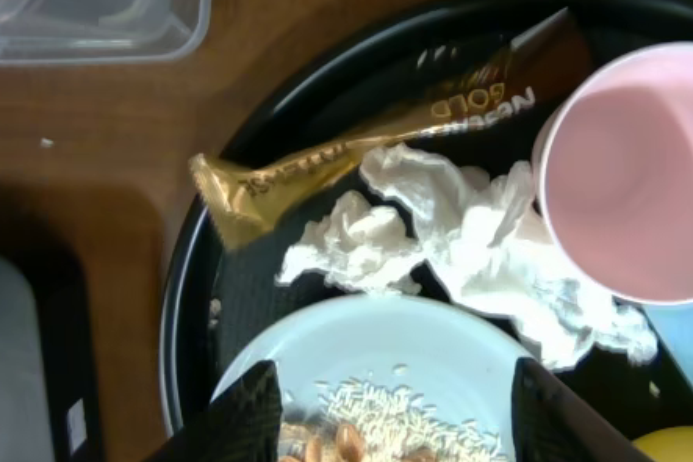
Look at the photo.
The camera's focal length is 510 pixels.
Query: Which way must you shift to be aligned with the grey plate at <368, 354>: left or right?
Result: Hmm, left.
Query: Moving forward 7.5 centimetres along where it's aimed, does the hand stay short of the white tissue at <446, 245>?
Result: yes
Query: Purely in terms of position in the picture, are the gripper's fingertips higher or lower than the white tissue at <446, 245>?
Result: The gripper's fingertips are lower in the picture.
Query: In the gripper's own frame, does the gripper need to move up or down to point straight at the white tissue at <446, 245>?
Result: The gripper should go down.
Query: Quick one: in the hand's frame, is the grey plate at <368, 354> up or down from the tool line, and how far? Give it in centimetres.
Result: Go 10.2 centimetres down.
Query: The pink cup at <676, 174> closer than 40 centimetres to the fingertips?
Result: yes
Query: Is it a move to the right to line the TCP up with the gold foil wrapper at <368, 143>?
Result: no
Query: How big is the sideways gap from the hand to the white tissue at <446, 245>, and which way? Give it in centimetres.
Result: Should be 1.9 centimetres right.
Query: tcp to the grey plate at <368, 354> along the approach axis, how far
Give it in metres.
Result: 0.120 metres or so.
